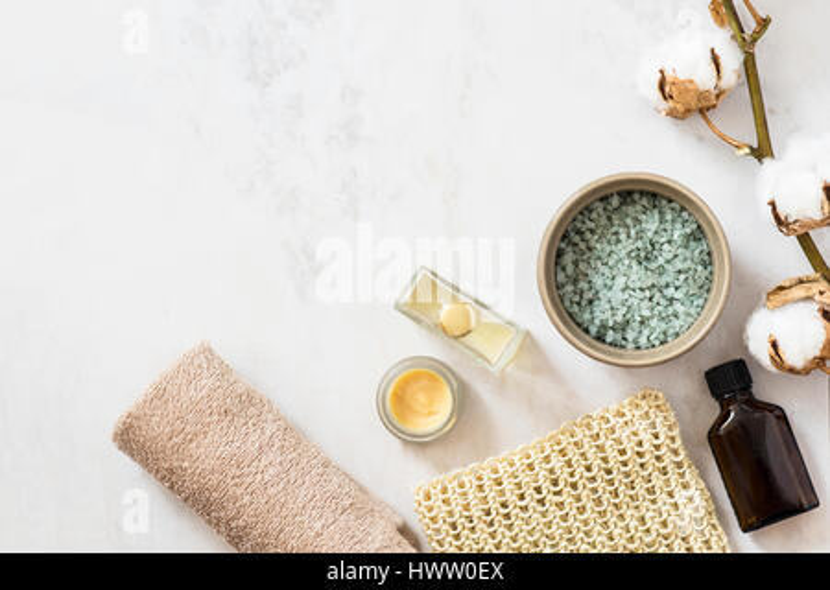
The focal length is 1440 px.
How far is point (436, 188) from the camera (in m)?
0.868
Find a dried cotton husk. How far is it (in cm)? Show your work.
Location: (692, 69)
Opposite edges: (655, 107), (725, 30)
Span in the image = sqrt((725 - 655)**2 + (107 - 30)**2) = 104 px
True span ~ 6.0 cm
Depth = focal length * true span / span in the image = 1440 * 6.0 / 104 = 83.1 cm
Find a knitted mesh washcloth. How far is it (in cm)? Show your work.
Location: (581, 489)
Opposite edges: (415, 507), (699, 478)
Span in the image = sqrt((699 - 415)**2 + (507 - 478)**2) = 285 px
True span ~ 16.7 cm
Depth = focal length * true span / span in the image = 1440 * 16.7 / 285 = 84.4 cm
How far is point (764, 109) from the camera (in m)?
0.845
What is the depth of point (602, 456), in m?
0.844
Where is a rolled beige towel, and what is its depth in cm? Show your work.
Location: (249, 467)
Opposite edges: (142, 397), (412, 548)
Span in the image = sqrt((412 - 142)**2 + (548 - 397)**2) = 309 px
True span ~ 18.2 cm
Depth = focal length * true span / span in the image = 1440 * 18.2 / 309 = 84.8 cm
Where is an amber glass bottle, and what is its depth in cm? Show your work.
Location: (757, 452)
Opposite edges: (723, 364), (781, 519)
Span in the image = sqrt((781 - 723)**2 + (519 - 364)**2) = 165 px
True span ~ 9.6 cm
Depth = focal length * true span / span in the image = 1440 * 9.6 / 165 = 83.8 cm
